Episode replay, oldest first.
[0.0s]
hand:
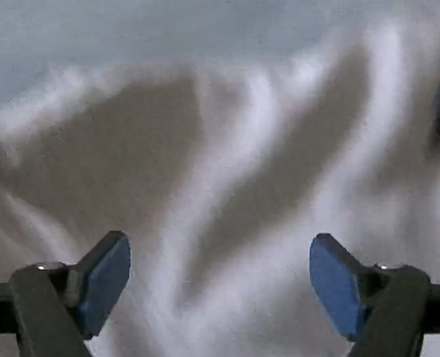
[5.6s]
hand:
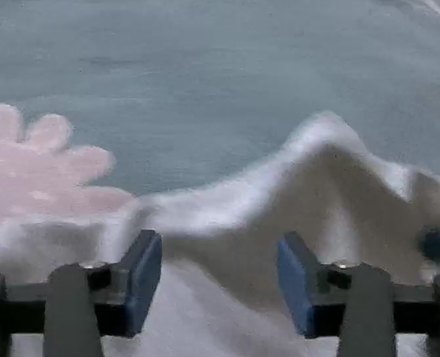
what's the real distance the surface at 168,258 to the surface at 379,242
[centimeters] Approximately 10.8 cm
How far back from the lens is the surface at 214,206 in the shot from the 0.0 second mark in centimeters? Approximately 23.1 cm
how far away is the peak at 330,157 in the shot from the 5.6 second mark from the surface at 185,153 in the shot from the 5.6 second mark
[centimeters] Approximately 7.5 cm
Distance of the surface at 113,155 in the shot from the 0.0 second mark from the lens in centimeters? Approximately 23.4 cm
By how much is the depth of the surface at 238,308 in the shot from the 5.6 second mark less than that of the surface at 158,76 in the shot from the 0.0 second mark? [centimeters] 7.1 cm
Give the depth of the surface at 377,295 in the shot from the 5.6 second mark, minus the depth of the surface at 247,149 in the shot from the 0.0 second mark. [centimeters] -16.4 cm
